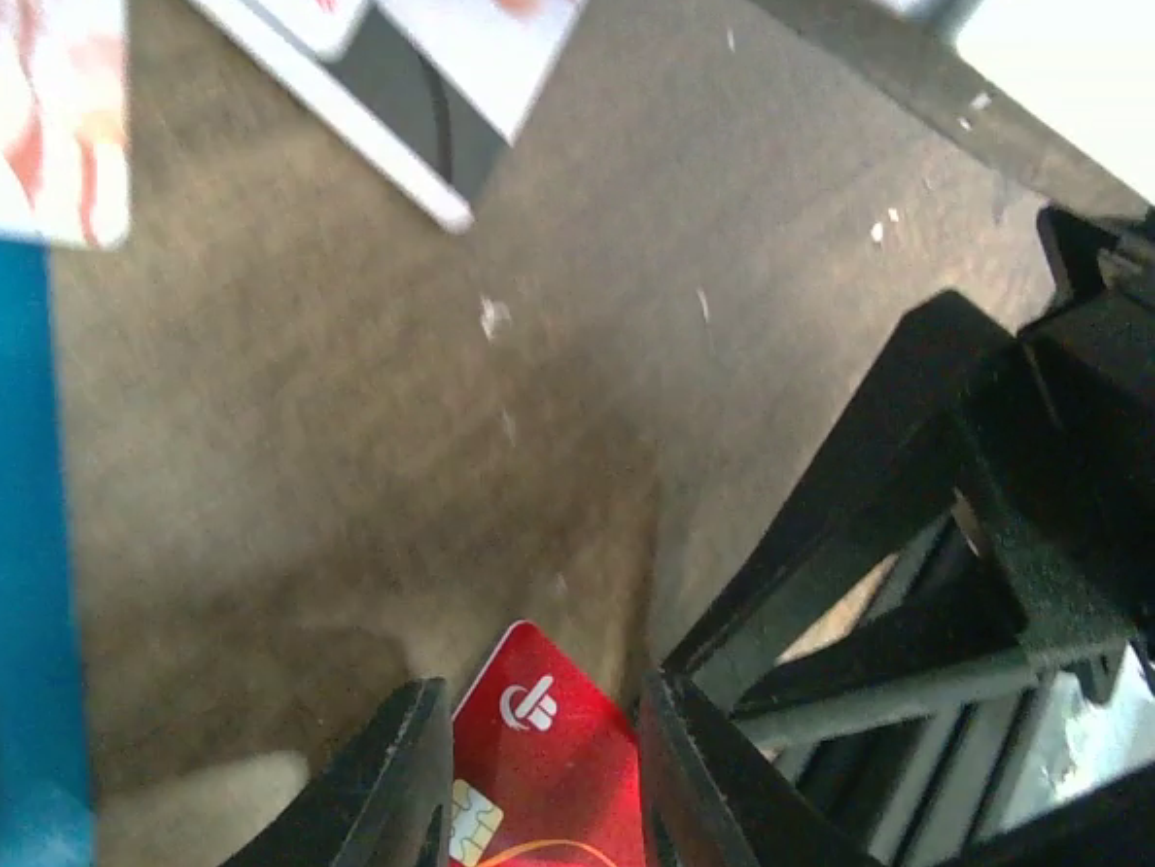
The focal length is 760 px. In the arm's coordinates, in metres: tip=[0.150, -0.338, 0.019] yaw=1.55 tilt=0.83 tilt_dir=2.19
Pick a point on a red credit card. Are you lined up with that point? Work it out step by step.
Red credit card: pixel (547, 780)
Where the gripper would land, going straight down: (483, 700)
Gap right in the image ≈ 0.011 m
Gap up in the image ≈ -0.014 m
Image right, in the arm's axes = (cos(yaw), sin(yaw)) = (cos(1.55), sin(1.55)) = (0.021, 1.000)
Image up, in the arm's axes = (-sin(yaw), cos(yaw)) = (-1.000, 0.021)
Move = gap right × image right + gap up × image up = 0.011 × (0.021, 1.000) + (-0.014) × (-1.000, 0.021) = (0.014, 0.011) m
Goal = tip + move = (0.150, -0.338) + (0.014, 0.011) = (0.164, -0.327) m
Length of the move = √(0.014² + 0.011²) = 0.018 m
Lined up (within 0.02 m)? 0.018 < 0.02, so yes
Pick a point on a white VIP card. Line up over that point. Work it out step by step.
White VIP card: pixel (319, 10)
Where the gripper would land, going straight down: (483, 700)
Gap right in the image ≈ -0.025 m
Gap up in the image ≈ 0.086 m
Image right, in the arm's axes = (cos(yaw), sin(yaw)) = (cos(1.55), sin(1.55)) = (0.021, 1.000)
Image up, in the arm's axes = (-sin(yaw), cos(yaw)) = (-1.000, 0.021)
Move = gap right × image right + gap up × image up = -0.025 × (0.021, 1.000) + 0.086 × (-1.000, 0.021) = (-0.087, -0.023) m
Goal = tip + move = (0.150, -0.338) + (-0.087, -0.023) = (0.063, -0.361) m
Length of the move = √((-0.087)² + (-0.023)²) = 0.090 m
Lined up to begin with (within 0.02 m)? 0.090 ≥ 0.02, so no
